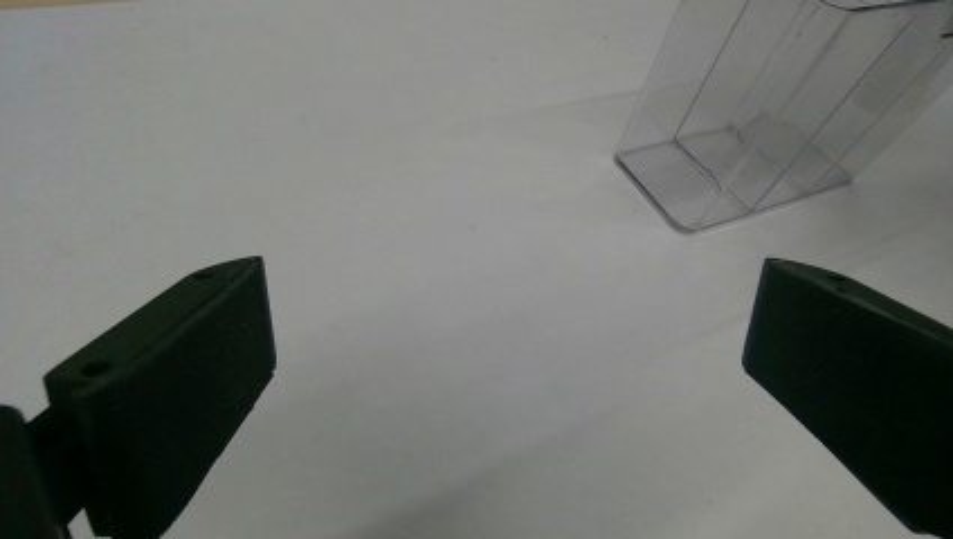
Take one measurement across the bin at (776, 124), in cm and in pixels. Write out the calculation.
Physical span ≈ 12.8 cm
Edges: (630, 116), (913, 116)
Apparent span = 913 − 630 = 283 px
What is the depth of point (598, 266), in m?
0.20
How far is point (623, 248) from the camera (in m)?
0.21
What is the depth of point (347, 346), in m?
0.17
